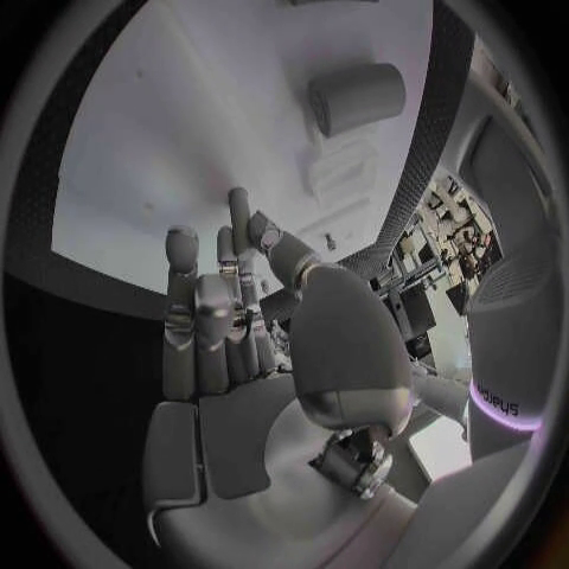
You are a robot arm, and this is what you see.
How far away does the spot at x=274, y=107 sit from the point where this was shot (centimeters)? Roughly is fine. Around 8 centimeters.
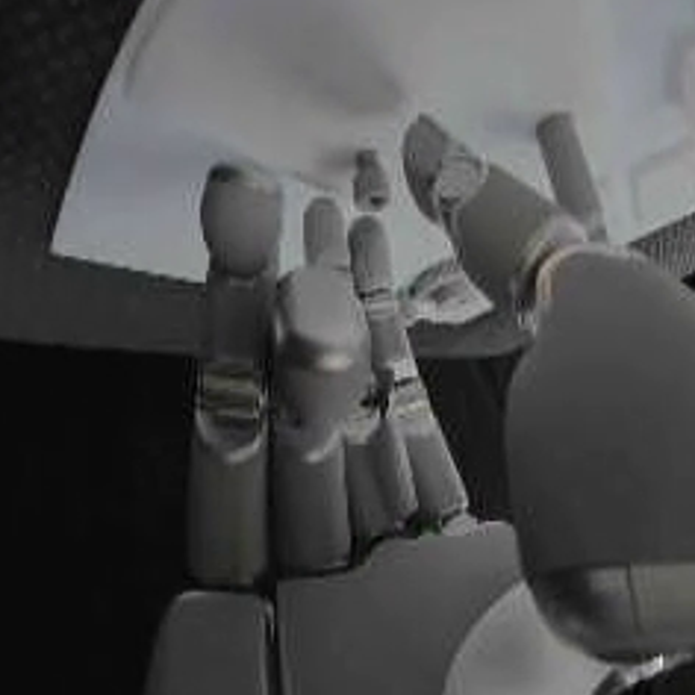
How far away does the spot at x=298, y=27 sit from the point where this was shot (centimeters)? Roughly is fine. Around 8 centimeters.
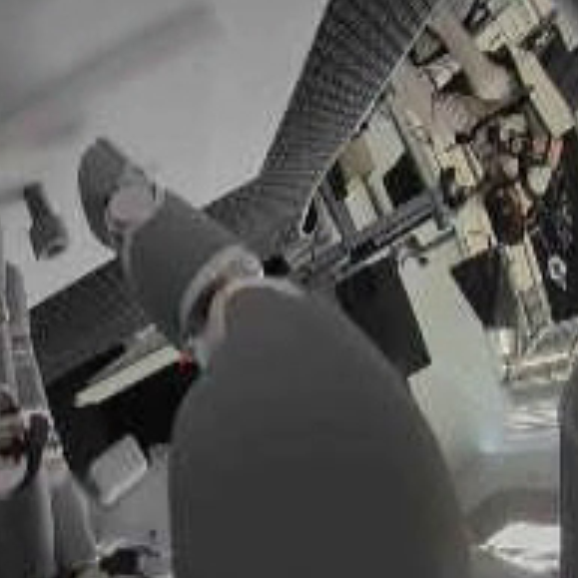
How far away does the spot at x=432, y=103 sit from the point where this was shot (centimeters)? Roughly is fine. Around 265 centimeters.
